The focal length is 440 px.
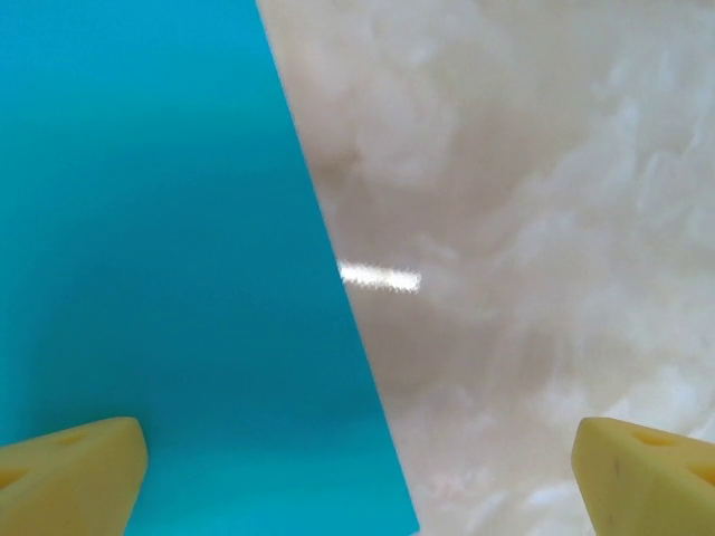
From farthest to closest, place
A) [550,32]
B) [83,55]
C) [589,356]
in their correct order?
[589,356] → [550,32] → [83,55]

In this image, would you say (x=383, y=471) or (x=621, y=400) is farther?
(x=621, y=400)

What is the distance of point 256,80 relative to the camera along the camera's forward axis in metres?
0.091

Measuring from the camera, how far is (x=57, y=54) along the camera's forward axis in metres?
0.080

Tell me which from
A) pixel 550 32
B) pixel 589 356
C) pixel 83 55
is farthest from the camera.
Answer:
pixel 589 356

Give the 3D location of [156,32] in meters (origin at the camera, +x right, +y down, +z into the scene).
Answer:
(-0.039, -0.046, 0.084)

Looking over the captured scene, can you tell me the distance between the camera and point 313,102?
9.5cm

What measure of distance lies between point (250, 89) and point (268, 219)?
2.7 centimetres

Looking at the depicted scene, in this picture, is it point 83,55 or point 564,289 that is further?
point 564,289

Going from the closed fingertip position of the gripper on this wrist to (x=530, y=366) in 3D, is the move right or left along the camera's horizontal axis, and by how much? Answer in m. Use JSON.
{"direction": "right", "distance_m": 0.049}

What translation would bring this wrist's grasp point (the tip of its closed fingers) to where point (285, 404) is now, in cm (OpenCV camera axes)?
(-1.8, -0.4, 1.0)

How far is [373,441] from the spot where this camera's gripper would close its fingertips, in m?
0.021

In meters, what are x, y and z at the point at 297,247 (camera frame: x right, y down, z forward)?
(-0.014, -0.006, 0.099)

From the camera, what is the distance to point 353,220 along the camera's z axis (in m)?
0.102

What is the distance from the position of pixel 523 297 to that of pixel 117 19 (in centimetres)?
11.3

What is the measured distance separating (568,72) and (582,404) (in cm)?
9.7

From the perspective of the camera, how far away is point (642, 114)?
0.410 feet

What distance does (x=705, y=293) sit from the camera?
0.145 meters

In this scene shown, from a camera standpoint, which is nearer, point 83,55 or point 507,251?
point 83,55

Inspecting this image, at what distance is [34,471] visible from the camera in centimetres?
6.7

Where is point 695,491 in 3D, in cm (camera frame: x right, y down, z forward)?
(4.8, 3.1, 6.2)

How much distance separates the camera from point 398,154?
0.339ft

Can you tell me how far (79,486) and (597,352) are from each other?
13.4cm

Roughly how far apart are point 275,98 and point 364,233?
0.035 meters

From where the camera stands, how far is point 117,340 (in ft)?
0.295

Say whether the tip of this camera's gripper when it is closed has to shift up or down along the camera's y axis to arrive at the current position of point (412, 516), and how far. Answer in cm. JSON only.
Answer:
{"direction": "down", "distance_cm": 3.2}

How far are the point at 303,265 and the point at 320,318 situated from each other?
0.013 metres
